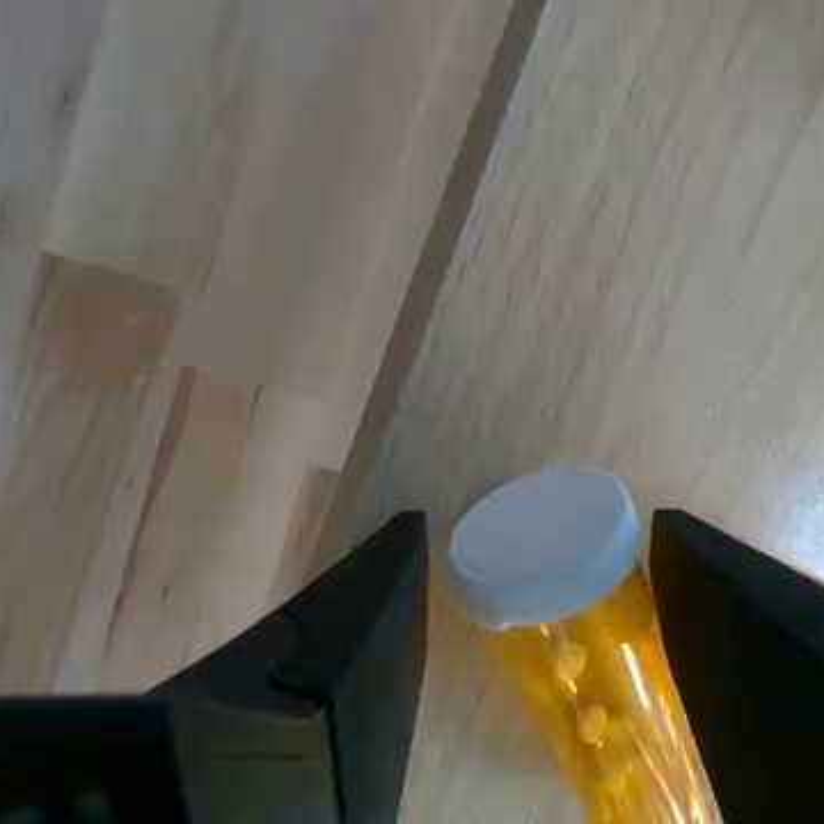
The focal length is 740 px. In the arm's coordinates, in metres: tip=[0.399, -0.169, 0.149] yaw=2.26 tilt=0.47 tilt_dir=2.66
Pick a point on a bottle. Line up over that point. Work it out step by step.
Bottle: pixel (545, 539)
Where the gripper would land: (552, 538)
Offset right in the picture ≈ -0.005 m
Offset up in the picture ≈ 0.003 m
Picture right, in the arm's axes = (cos(yaw), sin(yaw)) = (cos(2.26), sin(2.26)) = (-0.636, 0.772)
Picture up, in the arm's axes = (-sin(yaw), cos(yaw)) = (-0.772, -0.636)
Move = offset right * picture right + offset up * picture up = -0.005 * (-0.636, 0.772) + 0.003 * (-0.772, -0.636) = (0.001, -0.006) m
Target = tip + move = (0.399, -0.169) + (0.001, -0.006) = (0.400, -0.175) m
Distance to move = sqrt(0.001^2 + (-0.006)^2) = 0.006 m
Lined up before the move (within 0.02 m)? 0.006 < 0.02, so yes
